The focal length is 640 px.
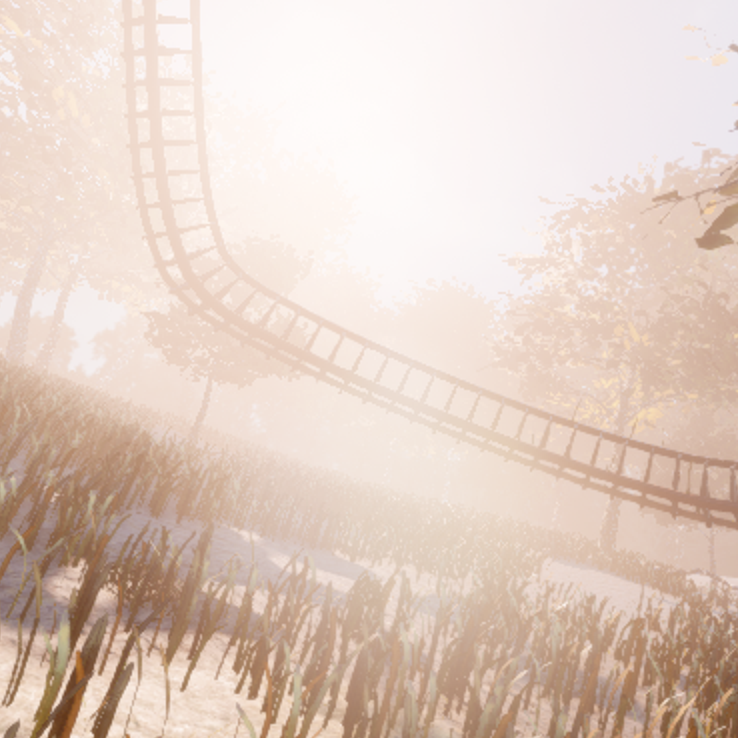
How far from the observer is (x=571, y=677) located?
10.5m

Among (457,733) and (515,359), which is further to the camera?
(515,359)

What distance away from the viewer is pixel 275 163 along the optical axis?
5723 centimetres

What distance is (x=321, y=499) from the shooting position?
81.5 feet

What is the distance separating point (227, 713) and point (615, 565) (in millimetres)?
31668

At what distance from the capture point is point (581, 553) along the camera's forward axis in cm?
3501

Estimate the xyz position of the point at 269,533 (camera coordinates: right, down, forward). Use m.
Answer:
(-2.56, 4.21, 17.31)

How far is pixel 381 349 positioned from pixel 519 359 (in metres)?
20.3

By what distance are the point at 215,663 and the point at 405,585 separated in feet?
11.6

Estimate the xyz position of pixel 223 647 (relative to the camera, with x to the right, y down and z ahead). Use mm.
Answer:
(-1800, 3444, 8433)

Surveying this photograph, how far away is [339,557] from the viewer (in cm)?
1712

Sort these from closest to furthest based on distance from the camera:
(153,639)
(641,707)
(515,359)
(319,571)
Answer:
(153,639) → (641,707) → (319,571) → (515,359)

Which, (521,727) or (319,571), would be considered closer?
(521,727)

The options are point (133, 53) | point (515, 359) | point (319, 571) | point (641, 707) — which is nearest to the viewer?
point (641, 707)

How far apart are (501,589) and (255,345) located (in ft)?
39.2

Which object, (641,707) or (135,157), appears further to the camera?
(135,157)

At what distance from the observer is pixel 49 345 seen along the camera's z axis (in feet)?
151

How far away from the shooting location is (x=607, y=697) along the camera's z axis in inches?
447

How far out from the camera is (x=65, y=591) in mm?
8524

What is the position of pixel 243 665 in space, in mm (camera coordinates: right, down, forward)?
(-1424, 3375, 7763)

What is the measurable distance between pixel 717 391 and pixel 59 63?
4742cm

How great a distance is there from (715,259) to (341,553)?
36.5 metres

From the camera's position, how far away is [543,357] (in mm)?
40683
